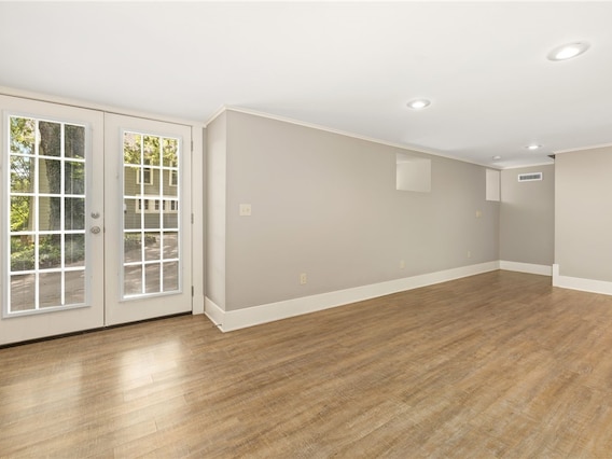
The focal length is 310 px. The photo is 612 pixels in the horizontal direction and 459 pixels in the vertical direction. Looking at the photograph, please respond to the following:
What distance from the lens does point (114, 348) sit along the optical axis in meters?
2.91

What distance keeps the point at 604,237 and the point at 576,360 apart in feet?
11.2

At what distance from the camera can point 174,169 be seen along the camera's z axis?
3.73 metres

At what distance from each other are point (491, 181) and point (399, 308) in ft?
15.9

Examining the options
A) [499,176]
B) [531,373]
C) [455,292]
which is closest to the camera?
[531,373]

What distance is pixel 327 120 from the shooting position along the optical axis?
12.1 feet

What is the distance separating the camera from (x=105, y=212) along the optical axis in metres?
3.35

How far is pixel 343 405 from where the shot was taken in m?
1.99

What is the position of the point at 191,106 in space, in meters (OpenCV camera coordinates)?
(-1.20, -1.29, 3.28)

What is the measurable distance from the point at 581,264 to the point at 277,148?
5.33 metres

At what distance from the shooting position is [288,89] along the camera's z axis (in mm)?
2823

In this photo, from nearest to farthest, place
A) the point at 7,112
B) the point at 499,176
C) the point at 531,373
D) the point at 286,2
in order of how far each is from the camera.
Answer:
the point at 286,2, the point at 531,373, the point at 7,112, the point at 499,176

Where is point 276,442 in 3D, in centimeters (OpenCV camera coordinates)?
(-16, 116, 169)

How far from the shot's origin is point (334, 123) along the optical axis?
3815mm

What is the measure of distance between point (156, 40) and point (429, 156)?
15.2ft

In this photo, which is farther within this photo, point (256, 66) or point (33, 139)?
point (33, 139)

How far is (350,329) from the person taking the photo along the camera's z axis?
332 centimetres

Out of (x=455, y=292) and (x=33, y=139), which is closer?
(x=33, y=139)

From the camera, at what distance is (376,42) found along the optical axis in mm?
1992

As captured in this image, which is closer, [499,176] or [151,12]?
[151,12]

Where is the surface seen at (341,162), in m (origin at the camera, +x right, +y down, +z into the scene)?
(0.49, -0.92, 4.17)

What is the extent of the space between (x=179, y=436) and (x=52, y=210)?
260 centimetres

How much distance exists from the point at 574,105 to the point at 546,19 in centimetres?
189
